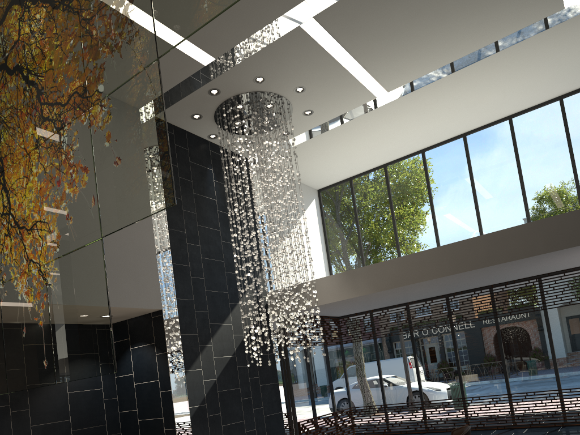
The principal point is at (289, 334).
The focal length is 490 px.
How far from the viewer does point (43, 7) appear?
7.48 ft

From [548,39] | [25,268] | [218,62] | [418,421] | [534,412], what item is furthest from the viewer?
[418,421]

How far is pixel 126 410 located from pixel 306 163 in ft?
20.3

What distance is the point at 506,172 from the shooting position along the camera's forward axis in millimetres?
9426

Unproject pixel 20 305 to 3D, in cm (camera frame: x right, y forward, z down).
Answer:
(-133, 242, -15)

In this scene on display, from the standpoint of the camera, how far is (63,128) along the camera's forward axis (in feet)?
7.20

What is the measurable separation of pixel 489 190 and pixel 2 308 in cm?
931

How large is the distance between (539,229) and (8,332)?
6924 millimetres

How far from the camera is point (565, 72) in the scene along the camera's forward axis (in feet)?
26.7

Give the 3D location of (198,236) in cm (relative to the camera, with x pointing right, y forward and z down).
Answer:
(-153, 814, -164)

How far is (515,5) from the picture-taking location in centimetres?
636

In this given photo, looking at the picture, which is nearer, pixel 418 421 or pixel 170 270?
pixel 170 270

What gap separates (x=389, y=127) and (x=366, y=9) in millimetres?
3252

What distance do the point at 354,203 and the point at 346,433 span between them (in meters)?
5.27

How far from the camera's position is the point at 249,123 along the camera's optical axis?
837cm

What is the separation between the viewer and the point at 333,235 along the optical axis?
11.6m

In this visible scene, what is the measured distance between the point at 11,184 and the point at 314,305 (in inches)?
275

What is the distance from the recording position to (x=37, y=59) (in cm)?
231

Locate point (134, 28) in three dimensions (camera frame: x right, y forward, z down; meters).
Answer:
(-0.61, 1.91, -1.20)

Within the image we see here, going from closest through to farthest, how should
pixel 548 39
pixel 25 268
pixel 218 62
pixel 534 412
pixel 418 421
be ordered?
pixel 25 268, pixel 218 62, pixel 548 39, pixel 534 412, pixel 418 421

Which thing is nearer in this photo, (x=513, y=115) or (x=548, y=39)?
(x=548, y=39)

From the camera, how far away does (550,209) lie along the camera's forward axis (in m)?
8.99

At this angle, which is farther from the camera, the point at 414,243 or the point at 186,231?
the point at 414,243
